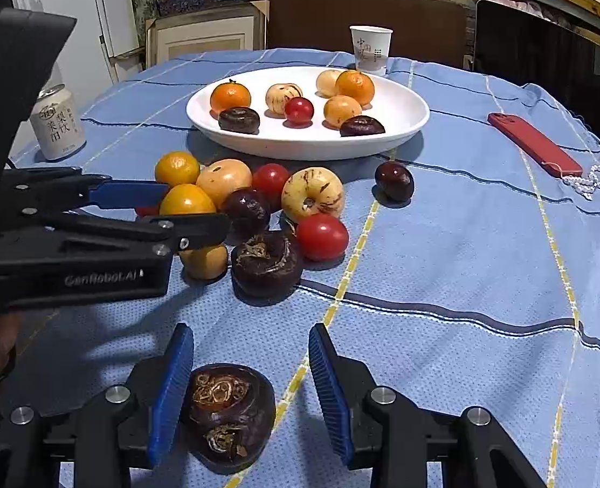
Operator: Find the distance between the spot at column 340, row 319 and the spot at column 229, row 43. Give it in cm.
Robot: 143.6 centimeters.
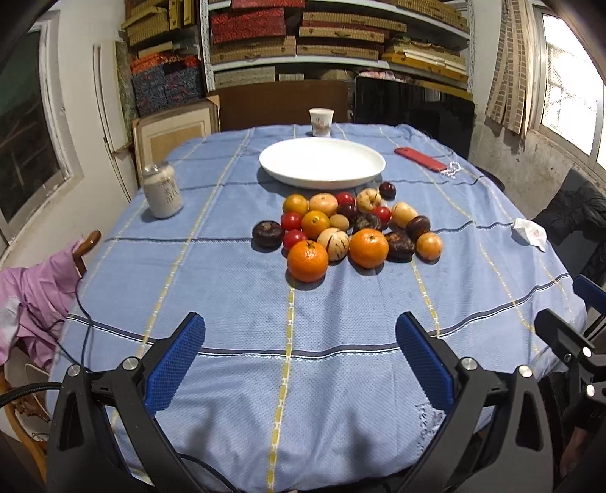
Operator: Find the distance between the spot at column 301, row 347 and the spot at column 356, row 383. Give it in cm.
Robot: 6.0 centimeters.
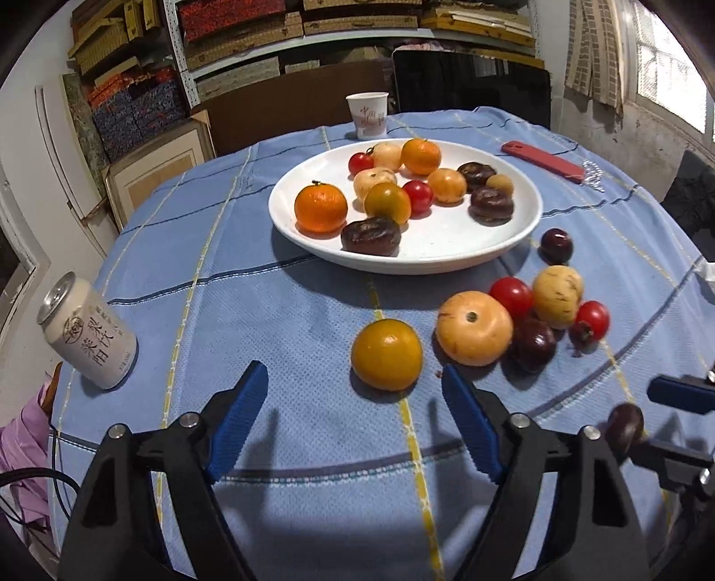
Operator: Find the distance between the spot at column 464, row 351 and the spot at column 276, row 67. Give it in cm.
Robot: 135.1 centimeters.
